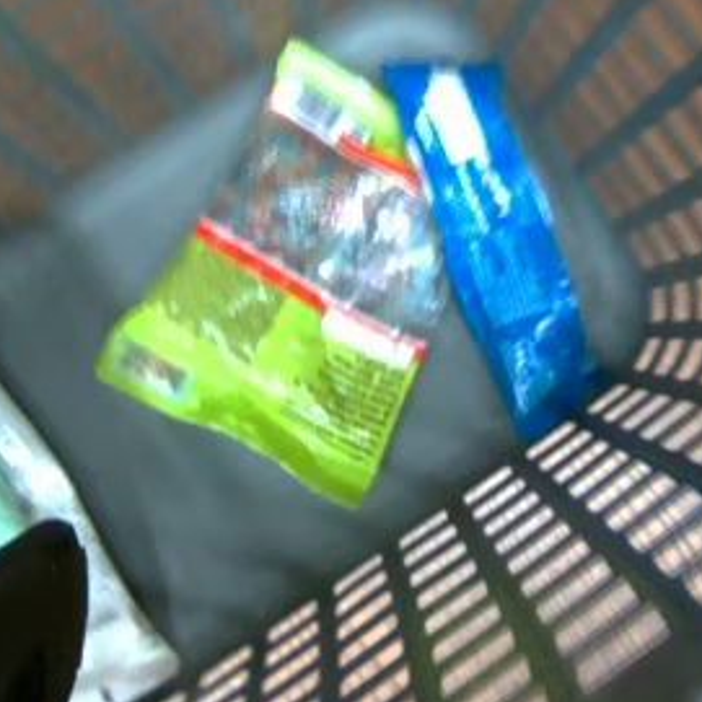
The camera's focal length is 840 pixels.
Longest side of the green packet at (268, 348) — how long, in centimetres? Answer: 17.7 cm
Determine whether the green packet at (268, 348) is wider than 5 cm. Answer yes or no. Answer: Yes
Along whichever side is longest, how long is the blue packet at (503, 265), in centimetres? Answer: 19.0 cm
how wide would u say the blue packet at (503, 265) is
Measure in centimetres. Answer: 5.7 cm
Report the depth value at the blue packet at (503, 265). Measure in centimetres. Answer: 41.8 cm
